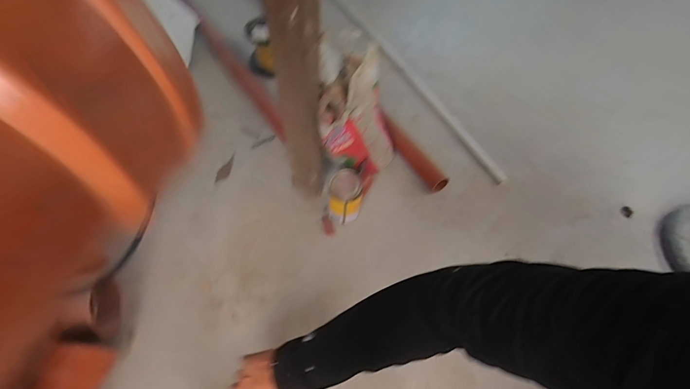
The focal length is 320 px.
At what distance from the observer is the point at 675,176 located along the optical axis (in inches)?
35.73

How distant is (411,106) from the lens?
122.6 cm

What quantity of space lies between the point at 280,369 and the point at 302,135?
44.4 centimetres

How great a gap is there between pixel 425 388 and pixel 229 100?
40.76 inches

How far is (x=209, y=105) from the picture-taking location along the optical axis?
3.644 ft

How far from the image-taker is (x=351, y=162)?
802 mm

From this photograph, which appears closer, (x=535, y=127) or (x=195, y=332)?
(x=195, y=332)

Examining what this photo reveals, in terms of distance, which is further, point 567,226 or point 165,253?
point 567,226

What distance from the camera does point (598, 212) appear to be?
0.868m

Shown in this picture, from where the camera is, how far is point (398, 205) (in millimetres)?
872

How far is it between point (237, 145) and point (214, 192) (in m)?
0.197

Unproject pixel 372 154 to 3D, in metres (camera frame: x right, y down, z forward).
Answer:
(0.074, -0.107, 0.880)

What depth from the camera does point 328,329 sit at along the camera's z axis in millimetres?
438

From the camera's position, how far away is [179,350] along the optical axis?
2.104ft

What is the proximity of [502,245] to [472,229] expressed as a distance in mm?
83

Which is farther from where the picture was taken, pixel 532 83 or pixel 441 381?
pixel 532 83

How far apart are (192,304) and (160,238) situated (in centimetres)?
18.7

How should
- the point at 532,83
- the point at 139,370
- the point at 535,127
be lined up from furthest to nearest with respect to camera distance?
1. the point at 535,127
2. the point at 532,83
3. the point at 139,370

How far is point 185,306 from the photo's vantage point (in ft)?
2.284

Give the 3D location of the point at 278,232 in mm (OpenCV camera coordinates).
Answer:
(-163, 92, 794)

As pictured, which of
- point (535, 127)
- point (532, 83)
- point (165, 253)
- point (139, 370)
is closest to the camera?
point (139, 370)

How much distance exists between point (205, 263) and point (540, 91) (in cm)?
96.0

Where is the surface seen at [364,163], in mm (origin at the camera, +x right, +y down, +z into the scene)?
(46, -76, 785)
